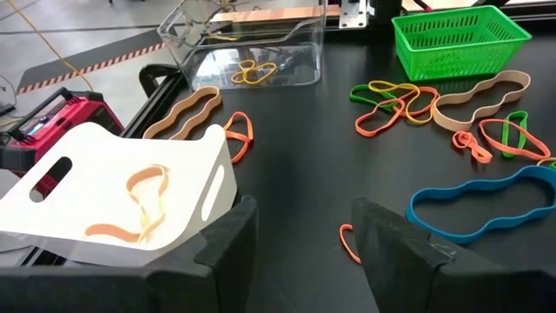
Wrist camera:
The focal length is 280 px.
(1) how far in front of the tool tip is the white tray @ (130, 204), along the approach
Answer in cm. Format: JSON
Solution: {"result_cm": 19.3}
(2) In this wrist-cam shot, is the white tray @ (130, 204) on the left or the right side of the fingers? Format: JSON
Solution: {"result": "left"}
